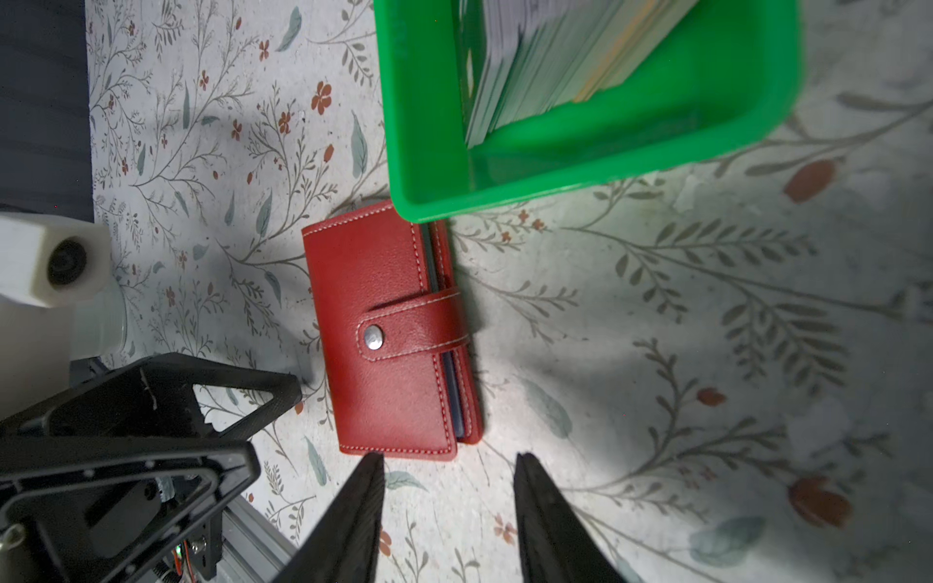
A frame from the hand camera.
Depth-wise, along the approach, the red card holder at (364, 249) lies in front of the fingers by 0.07 metres.
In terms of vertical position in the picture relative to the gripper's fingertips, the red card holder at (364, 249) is further up.
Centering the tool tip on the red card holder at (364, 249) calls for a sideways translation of 0.04 metres left.
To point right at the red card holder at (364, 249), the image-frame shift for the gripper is up.
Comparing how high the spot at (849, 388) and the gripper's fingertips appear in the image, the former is higher.
